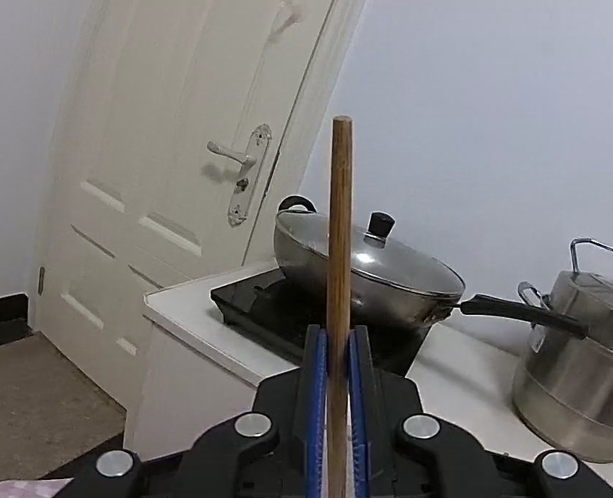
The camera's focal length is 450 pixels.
Operator: Identify whichever of point (441,61) and point (124,208) lies farther from the camera. Use a full sentence.
Robot: Between point (441,61) and point (124,208), the greater distance from the camera belongs to point (124,208).
Operator: point (577,224) vs point (176,98), which is further away
Use a full sentence.
Robot: In terms of distance to the camera, between point (577,224) and point (176,98) the larger belongs to point (176,98).
Operator: Estimate how far from the lens point (133,142) is. Round it. Tell me briefly.
Robot: The distance between the lens and point (133,142) is 122 centimeters.
